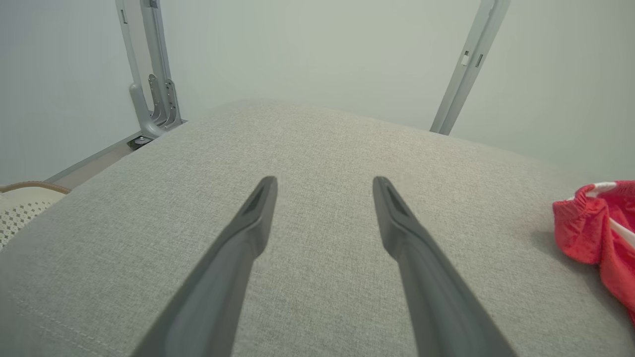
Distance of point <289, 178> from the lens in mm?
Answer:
Approximately 294 millimeters.
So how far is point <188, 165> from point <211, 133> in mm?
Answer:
Approximately 90 millimeters.
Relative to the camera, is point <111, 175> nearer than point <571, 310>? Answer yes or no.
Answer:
No.
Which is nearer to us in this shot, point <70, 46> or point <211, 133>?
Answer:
Point <211, 133>.
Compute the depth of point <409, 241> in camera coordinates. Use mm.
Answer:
Approximately 77 millimeters.
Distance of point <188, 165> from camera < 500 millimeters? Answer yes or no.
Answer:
Yes.
